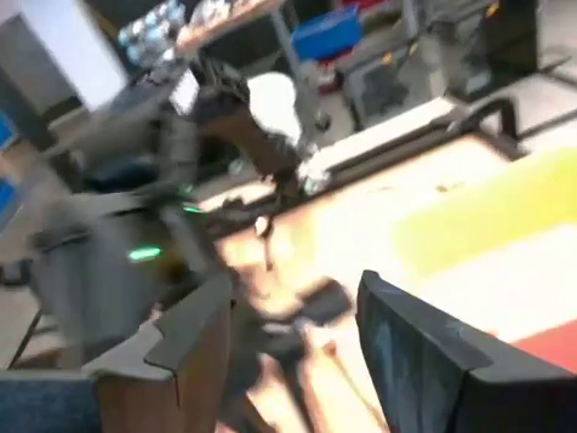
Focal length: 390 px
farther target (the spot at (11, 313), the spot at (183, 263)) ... the spot at (11, 313)
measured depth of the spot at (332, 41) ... 3.24 m
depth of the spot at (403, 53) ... 2.39 m
